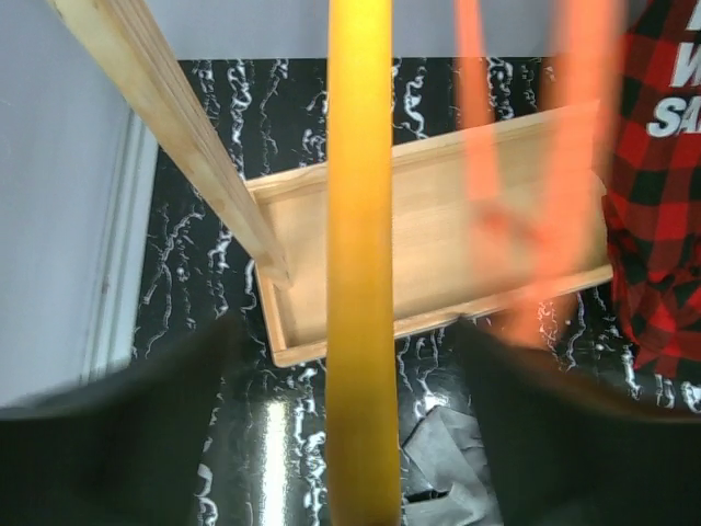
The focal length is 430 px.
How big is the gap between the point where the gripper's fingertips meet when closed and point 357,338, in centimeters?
3.1

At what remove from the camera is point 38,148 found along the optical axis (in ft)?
1.615

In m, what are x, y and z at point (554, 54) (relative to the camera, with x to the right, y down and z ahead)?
(0.315, -0.331, 0.658)

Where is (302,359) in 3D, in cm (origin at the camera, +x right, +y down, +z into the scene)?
(-5.6, 10.6, 48.9)

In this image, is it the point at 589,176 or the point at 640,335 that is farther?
the point at 589,176

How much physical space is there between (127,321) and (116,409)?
539mm

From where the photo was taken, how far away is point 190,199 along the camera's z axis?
1.960 feet

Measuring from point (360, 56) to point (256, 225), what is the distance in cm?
26.4

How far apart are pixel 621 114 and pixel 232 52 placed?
1.773ft

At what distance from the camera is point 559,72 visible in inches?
25.47

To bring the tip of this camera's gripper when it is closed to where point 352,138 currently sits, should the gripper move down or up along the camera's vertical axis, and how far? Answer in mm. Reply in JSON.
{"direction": "up", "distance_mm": 57}

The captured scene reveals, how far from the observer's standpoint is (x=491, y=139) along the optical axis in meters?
0.576

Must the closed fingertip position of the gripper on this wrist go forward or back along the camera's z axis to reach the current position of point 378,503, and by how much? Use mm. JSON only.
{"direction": "back", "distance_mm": 34}

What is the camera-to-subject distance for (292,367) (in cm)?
53.4

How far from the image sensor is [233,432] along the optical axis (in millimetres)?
515

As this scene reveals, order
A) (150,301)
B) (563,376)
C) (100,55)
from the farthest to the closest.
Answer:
(150,301) > (100,55) > (563,376)

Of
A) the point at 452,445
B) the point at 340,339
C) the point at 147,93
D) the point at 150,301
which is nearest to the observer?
the point at 340,339

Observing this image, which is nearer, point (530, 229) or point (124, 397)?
point (124, 397)

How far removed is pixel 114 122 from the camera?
25.30 inches

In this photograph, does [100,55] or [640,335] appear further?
[640,335]

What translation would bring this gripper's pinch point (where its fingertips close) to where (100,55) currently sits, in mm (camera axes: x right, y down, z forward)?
(-91, -98, 7)

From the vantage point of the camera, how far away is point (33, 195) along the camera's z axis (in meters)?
0.484

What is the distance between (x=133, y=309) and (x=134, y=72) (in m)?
0.458

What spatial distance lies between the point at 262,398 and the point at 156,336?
0.160 metres

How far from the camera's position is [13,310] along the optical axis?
0.455 metres

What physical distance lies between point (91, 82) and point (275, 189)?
30.9 cm

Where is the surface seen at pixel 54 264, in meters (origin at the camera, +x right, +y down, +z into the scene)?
(-0.363, -0.003, 0.515)
